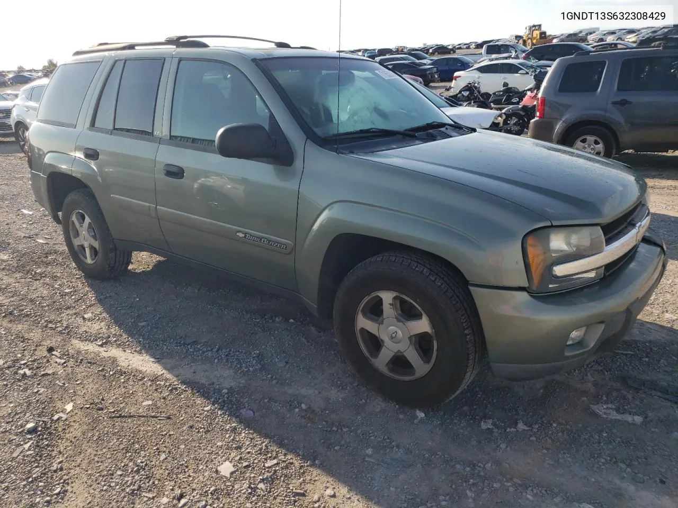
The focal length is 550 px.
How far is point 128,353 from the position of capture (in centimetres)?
366

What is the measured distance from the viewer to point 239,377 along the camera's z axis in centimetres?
332

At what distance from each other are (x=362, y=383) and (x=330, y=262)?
0.73 m

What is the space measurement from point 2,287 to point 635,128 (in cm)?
831

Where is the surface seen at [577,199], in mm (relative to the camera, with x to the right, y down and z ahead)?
(1125, -259, 2602)

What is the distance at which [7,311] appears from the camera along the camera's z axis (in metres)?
4.32

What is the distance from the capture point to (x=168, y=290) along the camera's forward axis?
466cm

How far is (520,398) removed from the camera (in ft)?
9.89

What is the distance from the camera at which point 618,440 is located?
8.68 ft

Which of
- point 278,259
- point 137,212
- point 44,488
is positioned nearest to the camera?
point 44,488

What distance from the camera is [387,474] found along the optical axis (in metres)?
2.50

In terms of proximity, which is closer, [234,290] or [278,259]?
[278,259]

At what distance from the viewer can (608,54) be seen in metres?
8.43

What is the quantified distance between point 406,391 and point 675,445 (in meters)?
1.28

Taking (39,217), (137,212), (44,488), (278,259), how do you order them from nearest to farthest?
(44,488)
(278,259)
(137,212)
(39,217)

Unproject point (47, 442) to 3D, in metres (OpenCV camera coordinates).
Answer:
(-1.47, 0.96, 2.79)

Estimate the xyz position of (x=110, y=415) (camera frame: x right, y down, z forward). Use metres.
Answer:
(-1.24, 0.88, 2.99)

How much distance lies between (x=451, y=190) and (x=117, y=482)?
2040mm

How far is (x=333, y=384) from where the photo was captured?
10.6ft

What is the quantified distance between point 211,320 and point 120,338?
0.63 m

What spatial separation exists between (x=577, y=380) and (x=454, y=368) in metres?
0.96

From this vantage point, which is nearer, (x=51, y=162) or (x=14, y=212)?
(x=51, y=162)

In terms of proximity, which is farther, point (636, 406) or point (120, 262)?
point (120, 262)
